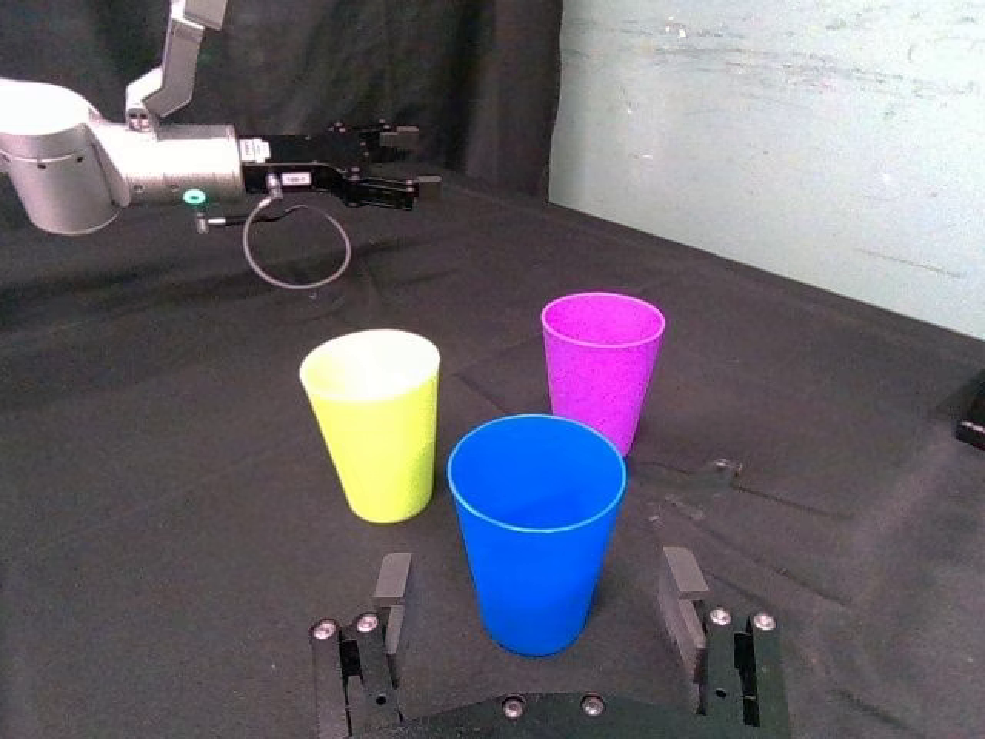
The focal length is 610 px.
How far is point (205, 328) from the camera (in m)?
0.490
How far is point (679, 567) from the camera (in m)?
0.167
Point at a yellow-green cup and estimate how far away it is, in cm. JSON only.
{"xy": [371, 424], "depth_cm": 26.1}
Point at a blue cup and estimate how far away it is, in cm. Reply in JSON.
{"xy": [536, 531], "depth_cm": 18.8}
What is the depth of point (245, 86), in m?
0.801
